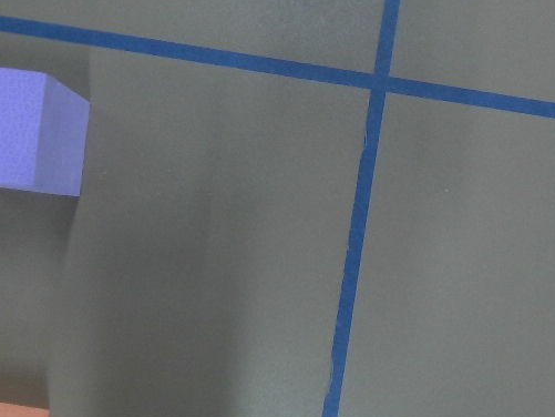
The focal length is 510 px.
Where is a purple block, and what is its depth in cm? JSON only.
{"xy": [17, 125], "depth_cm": 26.8}
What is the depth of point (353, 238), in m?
0.334
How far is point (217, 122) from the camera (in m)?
0.332
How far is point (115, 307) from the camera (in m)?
0.329
